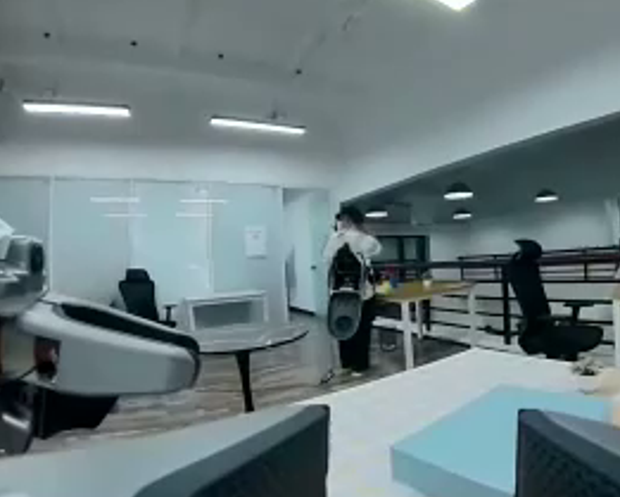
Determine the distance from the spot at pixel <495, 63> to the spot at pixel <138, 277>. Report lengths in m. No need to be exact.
4.9m
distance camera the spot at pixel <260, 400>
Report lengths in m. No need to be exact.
2.8m
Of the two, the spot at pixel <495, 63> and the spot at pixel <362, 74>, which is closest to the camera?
The spot at pixel <495, 63>
